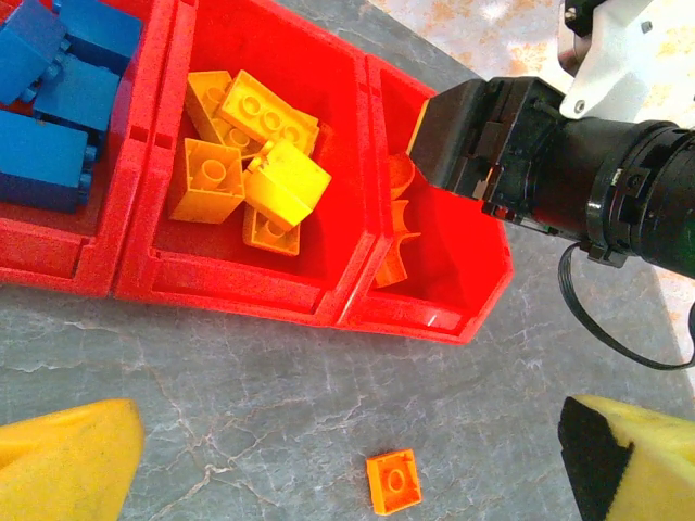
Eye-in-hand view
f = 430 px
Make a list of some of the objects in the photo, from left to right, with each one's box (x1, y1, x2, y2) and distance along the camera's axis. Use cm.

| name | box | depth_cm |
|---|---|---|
| blue toy block | [0, 111, 96, 213] | 19.4 |
| blue toy block | [0, 0, 70, 105] | 18.6 |
| red plastic bin | [0, 0, 174, 296] | 18.2 |
| blue toy block | [34, 54, 121, 155] | 21.5 |
| blue toy block | [53, 0, 142, 76] | 23.1 |
| red plastic bin | [115, 0, 381, 326] | 19.8 |
| yellow toy block | [169, 139, 245, 224] | 23.0 |
| yellow toy block | [185, 71, 262, 156] | 26.6 |
| yellow toy block | [217, 71, 319, 155] | 26.9 |
| yellow toy block | [243, 205, 301, 256] | 26.2 |
| yellow toy block | [245, 140, 331, 232] | 23.7 |
| red plastic bin | [339, 56, 513, 344] | 32.7 |
| orange plastic piece | [366, 449, 422, 516] | 27.0 |

